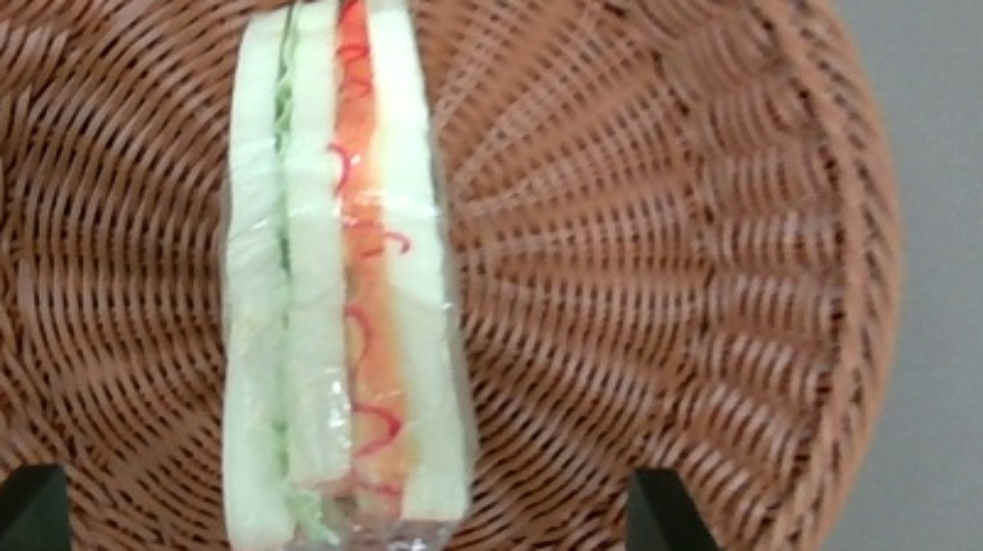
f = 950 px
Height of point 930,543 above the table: 0.0 centimeters.
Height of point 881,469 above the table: 0.0 centimeters.
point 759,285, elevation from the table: 2.8 centimeters.
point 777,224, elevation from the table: 3.6 centimeters.
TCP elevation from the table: 14.5 centimeters.
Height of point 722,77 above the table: 3.1 centimeters.
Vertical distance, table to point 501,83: 1.6 centimeters.
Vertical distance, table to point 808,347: 4.7 centimeters.
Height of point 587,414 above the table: 1.5 centimeters.
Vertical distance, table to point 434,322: 10.4 centimeters.
